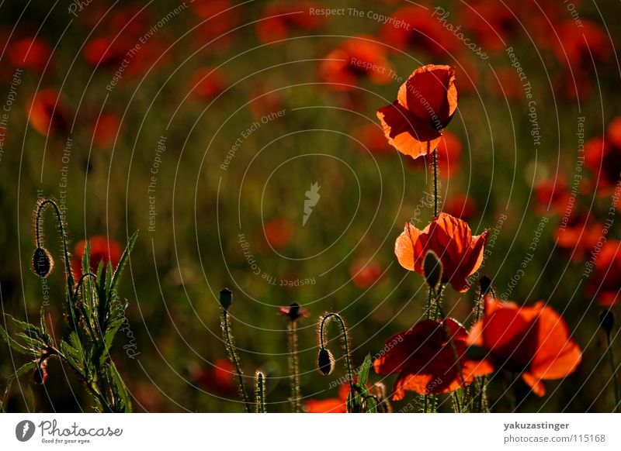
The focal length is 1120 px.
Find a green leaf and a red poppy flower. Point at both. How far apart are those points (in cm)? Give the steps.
Green leaf: at (123, 261), depth ≈ 65.1 cm
Red poppy flower: at (523, 342), depth ≈ 62.1 cm
Gap across the image ≈ 23.0 cm
Depth gap = 65.1 - 62.1 = 3.0 cm
Straight-line distance = √(gap across the image² + depth gap²) = √(23.0² + 3.0²) = 23.2 cm
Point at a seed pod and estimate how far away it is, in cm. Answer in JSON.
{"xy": [432, 270], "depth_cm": 62.2}
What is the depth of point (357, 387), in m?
0.65
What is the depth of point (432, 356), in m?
0.65
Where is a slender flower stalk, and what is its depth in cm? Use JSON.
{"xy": [230, 345], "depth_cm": 65.2}
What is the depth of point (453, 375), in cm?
64.5
